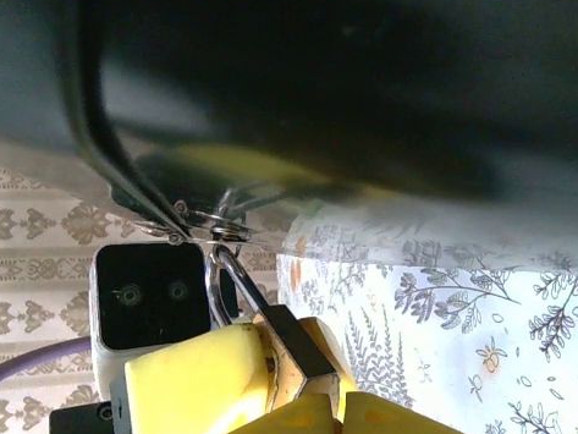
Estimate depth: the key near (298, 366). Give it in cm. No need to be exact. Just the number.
9
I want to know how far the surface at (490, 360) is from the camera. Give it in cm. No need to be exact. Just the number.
17
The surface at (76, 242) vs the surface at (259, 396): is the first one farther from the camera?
yes
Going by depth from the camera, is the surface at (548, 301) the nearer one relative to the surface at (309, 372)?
no
